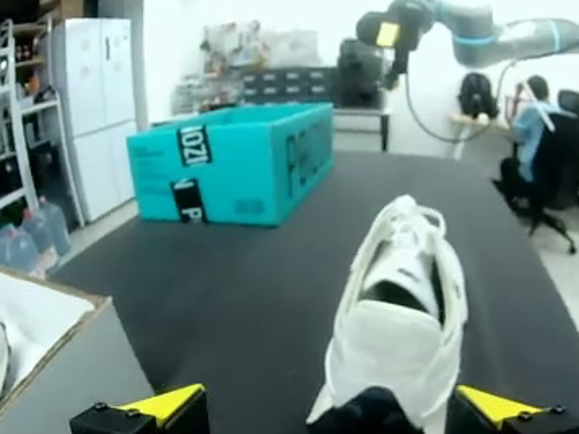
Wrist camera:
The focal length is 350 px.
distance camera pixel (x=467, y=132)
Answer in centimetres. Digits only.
260.4
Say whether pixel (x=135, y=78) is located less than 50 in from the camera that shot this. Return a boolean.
false
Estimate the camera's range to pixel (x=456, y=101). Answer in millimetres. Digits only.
2731
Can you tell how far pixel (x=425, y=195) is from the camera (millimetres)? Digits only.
640
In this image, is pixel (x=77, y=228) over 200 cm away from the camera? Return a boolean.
true
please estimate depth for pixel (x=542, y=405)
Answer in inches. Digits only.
7.2
